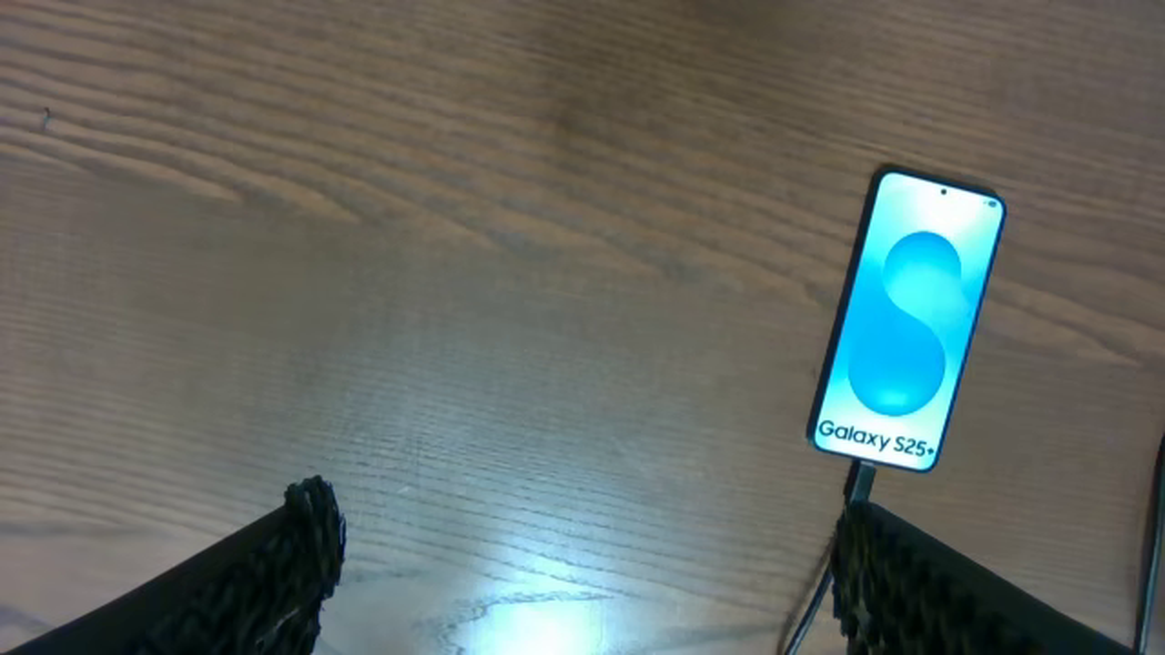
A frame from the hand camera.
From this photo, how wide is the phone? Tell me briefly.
That'd be about 0.076 metres.
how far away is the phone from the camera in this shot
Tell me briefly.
It's roughly 0.316 metres from the lens.
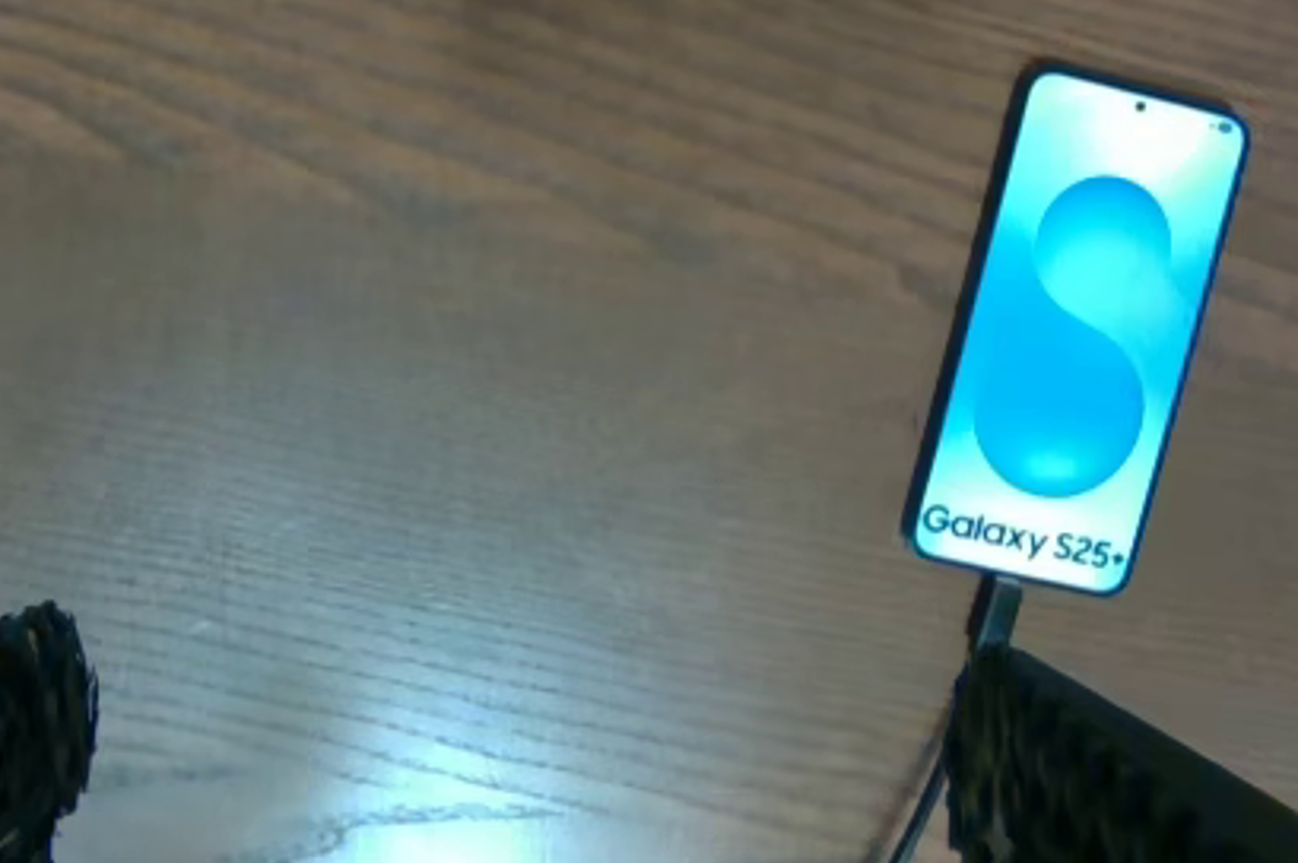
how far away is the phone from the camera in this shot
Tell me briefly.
It's roughly 0.316 metres from the lens.
